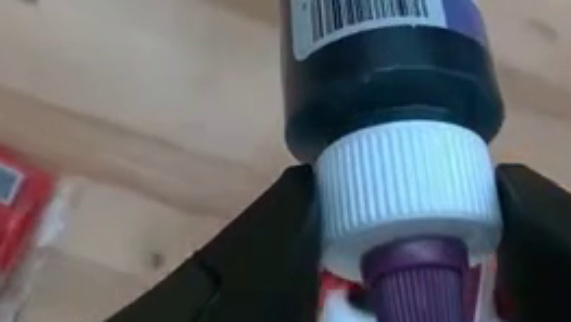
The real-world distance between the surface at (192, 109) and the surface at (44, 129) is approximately 0.056 m.
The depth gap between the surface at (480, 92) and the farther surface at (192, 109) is 0.175 m.
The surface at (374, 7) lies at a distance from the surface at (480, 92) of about 0.019 m.
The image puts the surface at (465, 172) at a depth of 0.094 m.
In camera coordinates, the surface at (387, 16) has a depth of 0.098 m.
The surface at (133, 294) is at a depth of 0.294 m.
